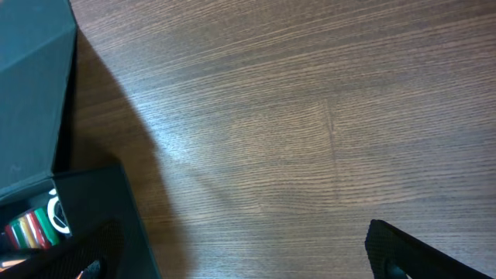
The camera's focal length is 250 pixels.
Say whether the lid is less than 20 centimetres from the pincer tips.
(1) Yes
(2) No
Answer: (2) No
